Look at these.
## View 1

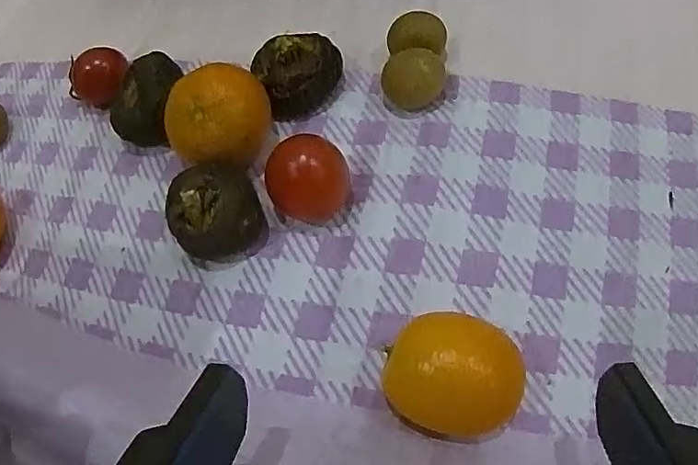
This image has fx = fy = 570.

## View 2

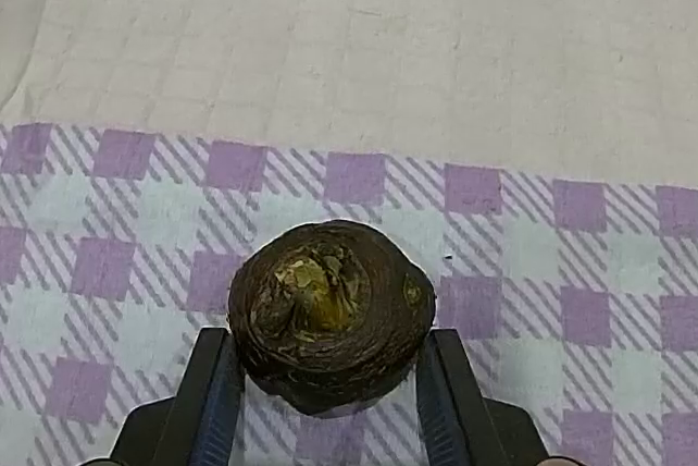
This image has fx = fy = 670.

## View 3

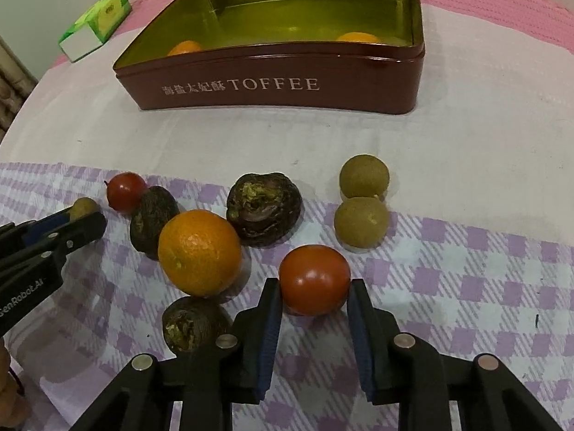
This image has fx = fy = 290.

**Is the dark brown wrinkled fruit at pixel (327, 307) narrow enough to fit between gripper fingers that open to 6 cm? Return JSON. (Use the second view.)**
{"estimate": true}

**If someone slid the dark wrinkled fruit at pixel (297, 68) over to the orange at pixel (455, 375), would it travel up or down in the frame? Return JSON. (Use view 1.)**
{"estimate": "down"}

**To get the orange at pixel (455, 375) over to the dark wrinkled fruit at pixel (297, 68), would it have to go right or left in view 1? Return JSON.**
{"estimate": "left"}

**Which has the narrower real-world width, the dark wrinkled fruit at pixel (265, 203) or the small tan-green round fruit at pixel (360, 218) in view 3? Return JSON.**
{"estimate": "small tan-green round fruit"}

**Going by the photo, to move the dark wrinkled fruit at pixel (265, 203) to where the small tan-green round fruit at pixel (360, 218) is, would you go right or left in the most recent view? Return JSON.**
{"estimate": "right"}

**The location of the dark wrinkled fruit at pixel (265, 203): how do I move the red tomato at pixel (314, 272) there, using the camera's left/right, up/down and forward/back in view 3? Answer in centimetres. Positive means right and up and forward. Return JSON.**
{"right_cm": -2.3, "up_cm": 2.8, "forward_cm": 2.1}

